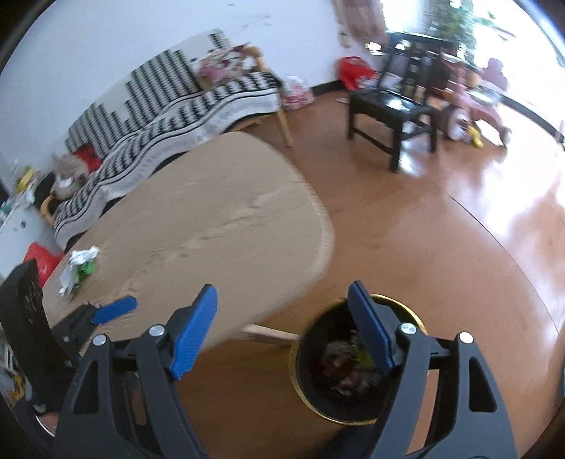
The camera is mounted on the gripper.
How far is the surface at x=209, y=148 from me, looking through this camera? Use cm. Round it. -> Looks like 51 cm.
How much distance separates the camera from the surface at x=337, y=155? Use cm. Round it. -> Roughly 108 cm from the viewpoint.
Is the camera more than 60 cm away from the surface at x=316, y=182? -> yep
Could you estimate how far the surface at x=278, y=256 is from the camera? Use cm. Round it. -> I'd say 25 cm.
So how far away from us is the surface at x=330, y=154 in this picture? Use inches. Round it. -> The depth is 43 in.
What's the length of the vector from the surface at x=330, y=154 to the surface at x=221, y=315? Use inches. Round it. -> 42 in
